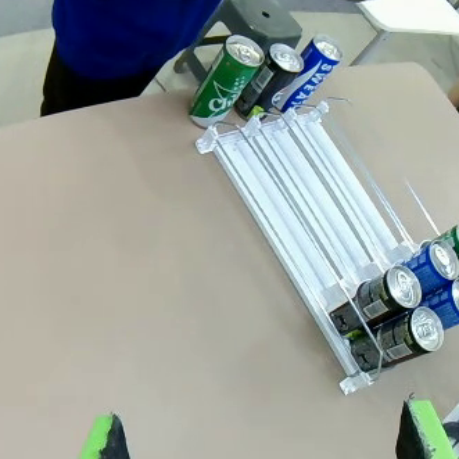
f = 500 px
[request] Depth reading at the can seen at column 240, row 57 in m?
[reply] 0.560 metres
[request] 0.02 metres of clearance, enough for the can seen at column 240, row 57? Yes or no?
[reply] no
